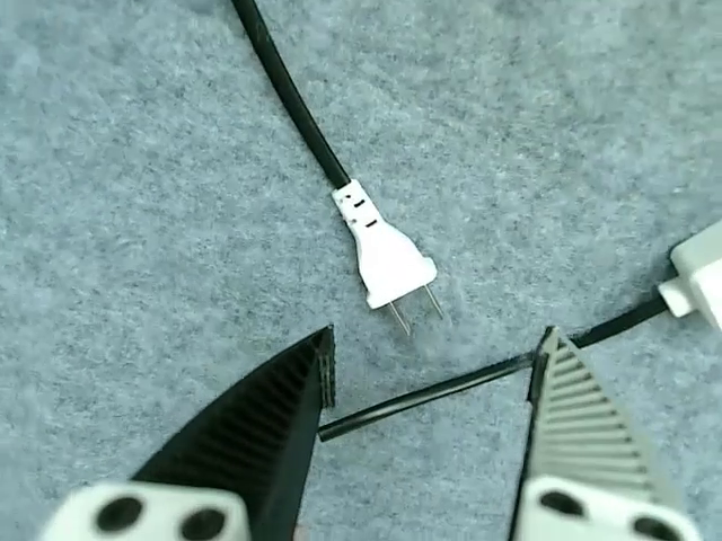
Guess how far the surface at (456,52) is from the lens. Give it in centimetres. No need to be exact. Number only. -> 15
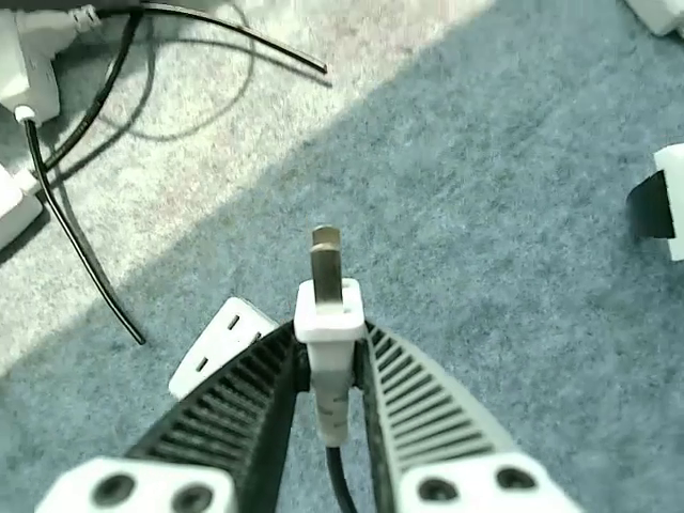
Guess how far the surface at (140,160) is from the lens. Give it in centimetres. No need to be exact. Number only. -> 25
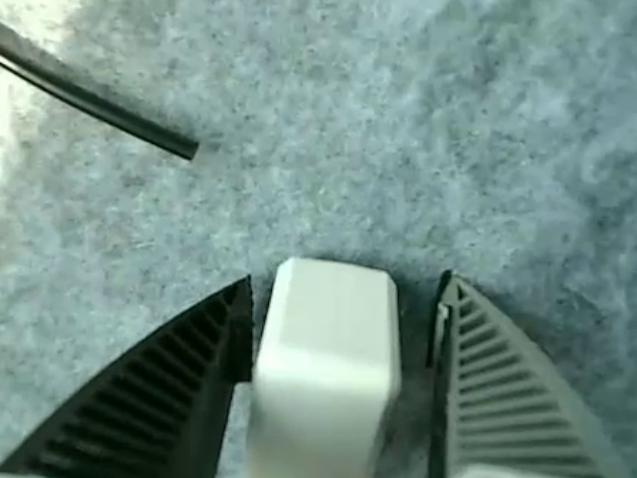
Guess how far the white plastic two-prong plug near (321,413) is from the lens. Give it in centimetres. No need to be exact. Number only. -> 11
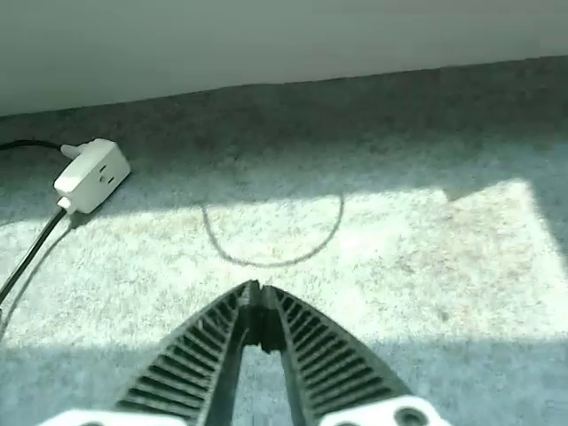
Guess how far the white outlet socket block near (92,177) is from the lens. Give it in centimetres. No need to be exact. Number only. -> 28
